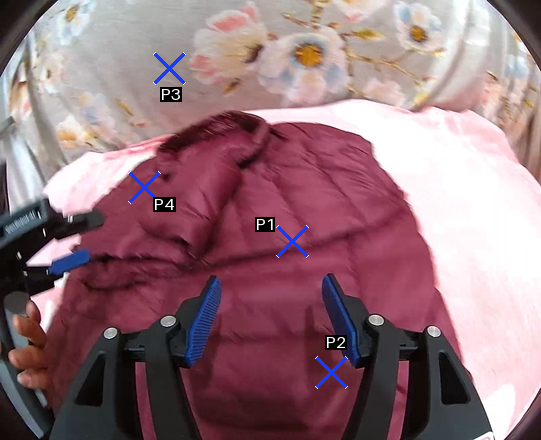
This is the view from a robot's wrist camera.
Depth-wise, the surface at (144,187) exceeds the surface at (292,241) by 13.8cm.
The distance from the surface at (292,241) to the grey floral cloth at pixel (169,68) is 45.6cm.
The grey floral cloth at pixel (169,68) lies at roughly 32.2cm from the camera.
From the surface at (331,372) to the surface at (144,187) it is 40.3cm.
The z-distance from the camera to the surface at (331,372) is 11.4cm.
